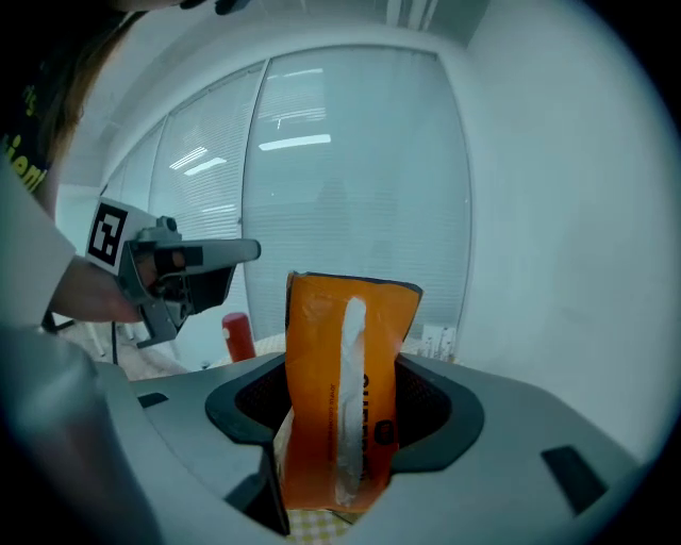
### What is the depth value of point (425, 194)? [inches] Use a full sentence.
Point (425, 194) is at a depth of 23.8 inches.

### i need the depth for point (342, 225)
[inches] Use a full sentence.
The z-distance from the camera to point (342, 225) is 26.1 inches.

### Under 20 inches from the camera, point (273, 263)?
no

### how much deeper in the frame is point (243, 271) than point (380, 129)
[inches] Use a full sentence.
From the camera, point (243, 271) is more distant than point (380, 129) by 6.4 inches.

### Point (444, 252) is how far from the camera? [inches] Use a full sentence.
From the lens, point (444, 252) is about 25.2 inches away.

### Does point (279, 154) sit beyond the 10 inches mark from the camera?
yes

